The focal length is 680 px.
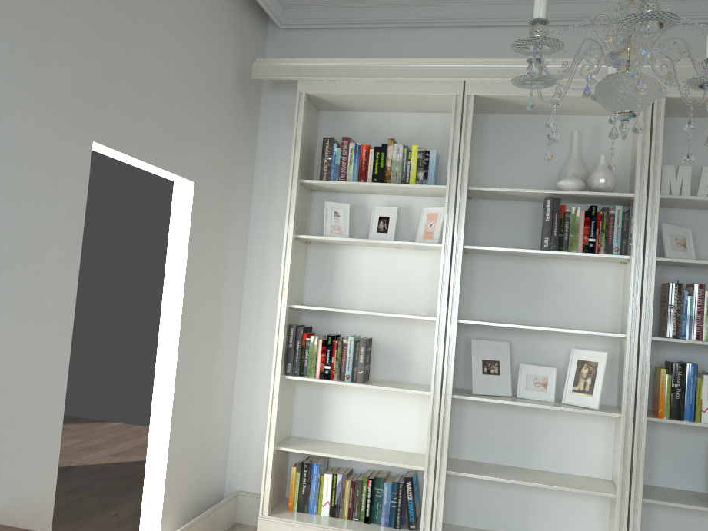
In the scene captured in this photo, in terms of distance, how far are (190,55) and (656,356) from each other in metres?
2.98

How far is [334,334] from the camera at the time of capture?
4.06 metres

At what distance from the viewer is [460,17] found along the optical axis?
13.5 feet

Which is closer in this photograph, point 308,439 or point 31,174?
point 31,174

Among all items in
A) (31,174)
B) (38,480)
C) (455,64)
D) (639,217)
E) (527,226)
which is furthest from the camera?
(527,226)

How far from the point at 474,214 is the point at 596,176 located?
731 mm

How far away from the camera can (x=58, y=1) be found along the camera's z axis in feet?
8.07

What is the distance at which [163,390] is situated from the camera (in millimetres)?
3562

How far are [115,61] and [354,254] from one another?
189 cm

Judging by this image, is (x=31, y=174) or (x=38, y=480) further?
(x=38, y=480)

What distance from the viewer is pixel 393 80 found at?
384 cm

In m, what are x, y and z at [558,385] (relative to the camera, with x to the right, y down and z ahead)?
(1.17, 0.68, 3.91)

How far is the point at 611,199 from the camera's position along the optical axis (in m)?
3.70

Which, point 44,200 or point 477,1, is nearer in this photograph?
point 44,200

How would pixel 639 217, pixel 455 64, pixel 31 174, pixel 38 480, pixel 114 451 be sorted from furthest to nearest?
1. pixel 114 451
2. pixel 455 64
3. pixel 639 217
4. pixel 38 480
5. pixel 31 174

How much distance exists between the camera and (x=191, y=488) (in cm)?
383

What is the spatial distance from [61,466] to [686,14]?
5215 mm

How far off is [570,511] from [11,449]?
2909mm

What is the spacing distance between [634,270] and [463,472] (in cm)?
139

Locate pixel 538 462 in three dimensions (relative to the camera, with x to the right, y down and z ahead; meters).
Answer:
(1.05, 1.12, 3.90)

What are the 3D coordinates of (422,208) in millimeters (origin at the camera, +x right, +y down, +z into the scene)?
(416, -346, 4149)

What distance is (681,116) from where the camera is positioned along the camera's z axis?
151 inches

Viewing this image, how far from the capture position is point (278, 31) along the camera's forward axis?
4.43 m
